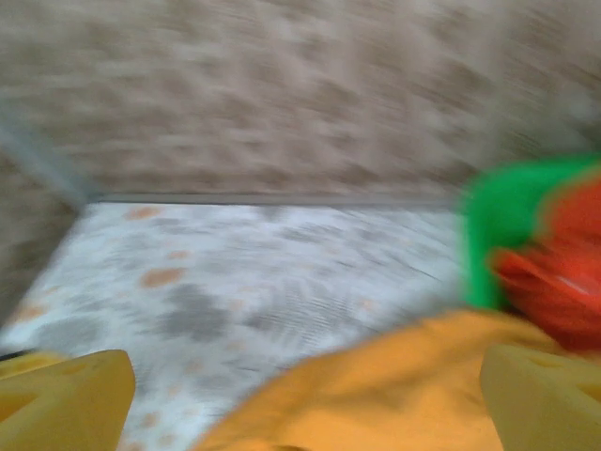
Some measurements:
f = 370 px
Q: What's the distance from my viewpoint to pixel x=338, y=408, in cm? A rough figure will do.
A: 32
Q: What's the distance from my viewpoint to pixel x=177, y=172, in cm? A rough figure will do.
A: 69
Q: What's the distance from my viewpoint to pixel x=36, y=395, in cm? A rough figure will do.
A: 7
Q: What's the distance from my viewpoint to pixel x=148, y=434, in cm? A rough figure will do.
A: 45
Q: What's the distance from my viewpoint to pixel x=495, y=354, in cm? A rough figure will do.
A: 9
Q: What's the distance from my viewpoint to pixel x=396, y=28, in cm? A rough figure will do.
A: 35
